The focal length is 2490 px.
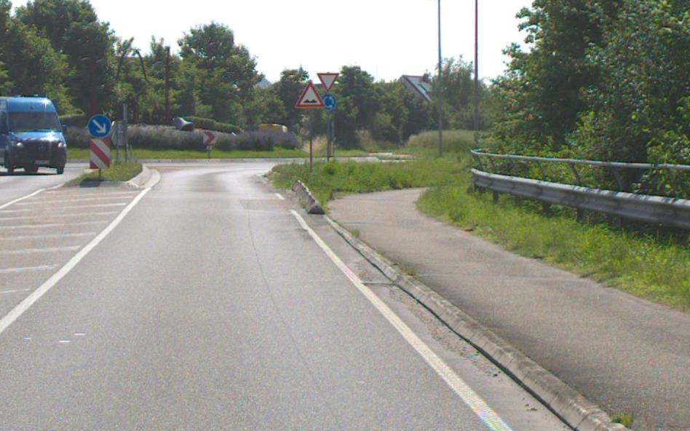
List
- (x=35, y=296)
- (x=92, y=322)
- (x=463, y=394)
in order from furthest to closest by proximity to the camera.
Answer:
1. (x=35, y=296)
2. (x=92, y=322)
3. (x=463, y=394)

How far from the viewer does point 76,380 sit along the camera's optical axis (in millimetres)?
15526

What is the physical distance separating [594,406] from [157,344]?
5.36 m

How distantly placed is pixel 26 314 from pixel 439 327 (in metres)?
3.55

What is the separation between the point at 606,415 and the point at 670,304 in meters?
9.24

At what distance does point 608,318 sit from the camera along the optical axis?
65.5 ft

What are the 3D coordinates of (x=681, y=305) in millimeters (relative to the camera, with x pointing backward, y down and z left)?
(-22065, 780, -2951)

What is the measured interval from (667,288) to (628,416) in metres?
10.8

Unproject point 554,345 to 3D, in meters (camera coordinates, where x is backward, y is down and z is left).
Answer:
(-17.43, 0.89, -1.45)

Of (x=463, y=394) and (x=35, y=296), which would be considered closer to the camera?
(x=463, y=394)

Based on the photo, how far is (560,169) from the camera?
42.3 m

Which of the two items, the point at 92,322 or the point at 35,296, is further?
the point at 35,296

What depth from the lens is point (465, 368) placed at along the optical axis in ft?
54.6

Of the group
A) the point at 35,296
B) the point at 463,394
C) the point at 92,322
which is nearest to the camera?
the point at 463,394

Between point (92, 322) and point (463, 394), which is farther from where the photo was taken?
point (92, 322)

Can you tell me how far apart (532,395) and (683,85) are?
19.3 meters

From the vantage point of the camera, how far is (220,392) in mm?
14967

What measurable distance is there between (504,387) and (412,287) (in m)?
9.91

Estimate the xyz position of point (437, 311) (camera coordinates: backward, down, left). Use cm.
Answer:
(-2192, 83, -80)

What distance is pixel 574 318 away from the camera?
19.8 m

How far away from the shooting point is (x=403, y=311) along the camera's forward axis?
2188cm

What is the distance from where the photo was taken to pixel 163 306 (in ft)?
73.0

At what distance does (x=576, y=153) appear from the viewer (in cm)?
4244
